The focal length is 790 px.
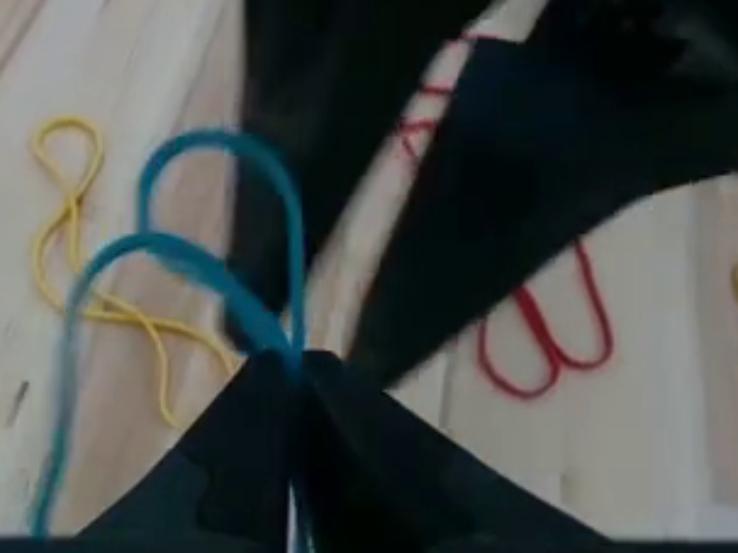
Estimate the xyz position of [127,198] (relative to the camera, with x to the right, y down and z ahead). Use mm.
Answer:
(-93, -30, 294)

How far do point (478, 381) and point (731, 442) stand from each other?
0.302ft

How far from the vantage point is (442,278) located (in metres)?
0.141

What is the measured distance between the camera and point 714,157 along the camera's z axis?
0.443 feet

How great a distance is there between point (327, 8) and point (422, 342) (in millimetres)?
58

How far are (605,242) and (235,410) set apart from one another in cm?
28.0

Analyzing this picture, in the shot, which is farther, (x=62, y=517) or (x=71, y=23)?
(x=71, y=23)

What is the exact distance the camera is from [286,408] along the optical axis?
0.288 feet

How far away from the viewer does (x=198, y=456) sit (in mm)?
73

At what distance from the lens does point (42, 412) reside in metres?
0.246

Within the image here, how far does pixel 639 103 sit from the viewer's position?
0.429 feet

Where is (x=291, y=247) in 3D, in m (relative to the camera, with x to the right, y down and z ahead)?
(-0.012, -0.004, 0.120)

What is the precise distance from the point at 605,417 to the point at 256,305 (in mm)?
205

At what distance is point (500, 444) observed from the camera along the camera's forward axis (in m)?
0.284

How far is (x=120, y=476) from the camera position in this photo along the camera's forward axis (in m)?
0.243

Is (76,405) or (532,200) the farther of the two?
(76,405)

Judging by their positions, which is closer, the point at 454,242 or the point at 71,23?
the point at 454,242

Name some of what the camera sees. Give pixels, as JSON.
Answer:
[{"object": "teal rubber band", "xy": [198, 259]}]
